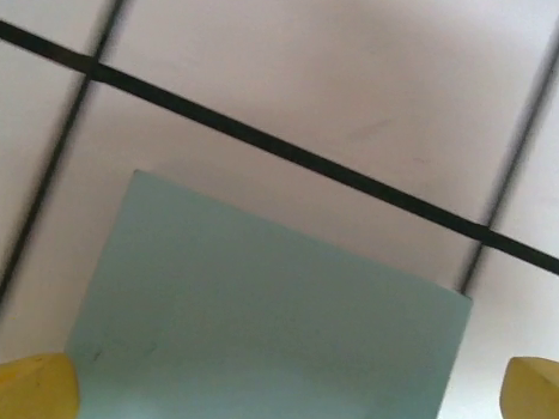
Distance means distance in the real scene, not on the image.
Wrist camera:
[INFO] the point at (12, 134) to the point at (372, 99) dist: 8.0 cm
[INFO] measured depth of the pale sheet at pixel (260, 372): 9.3 cm
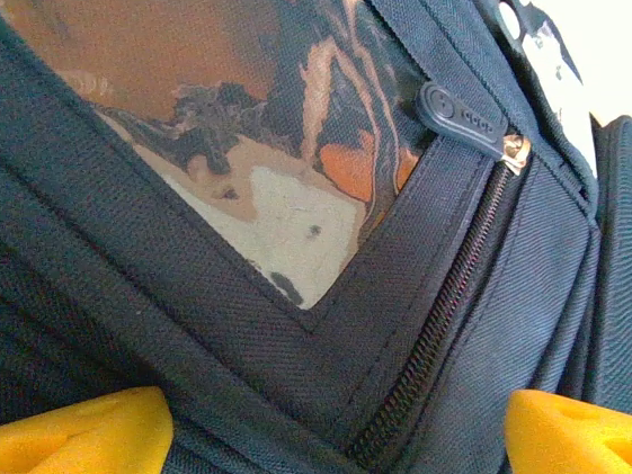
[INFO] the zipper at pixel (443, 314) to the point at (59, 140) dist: 10.7 cm
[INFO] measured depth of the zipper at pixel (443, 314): 13.2 cm
